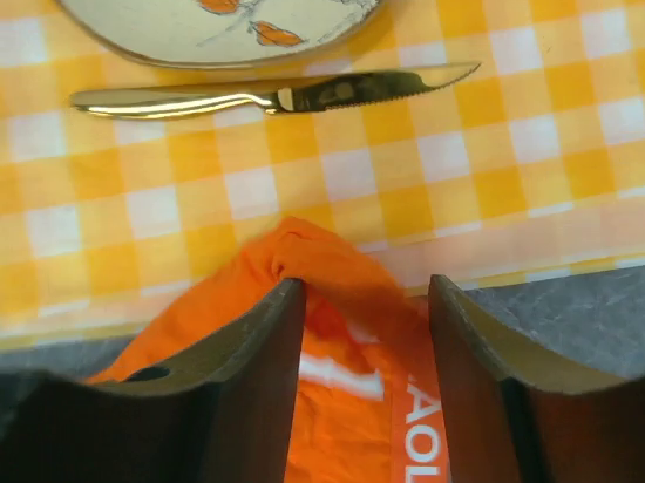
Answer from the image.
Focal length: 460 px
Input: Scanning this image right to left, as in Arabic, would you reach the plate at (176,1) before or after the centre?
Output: after
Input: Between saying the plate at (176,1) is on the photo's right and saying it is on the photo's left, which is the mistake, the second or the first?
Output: the first
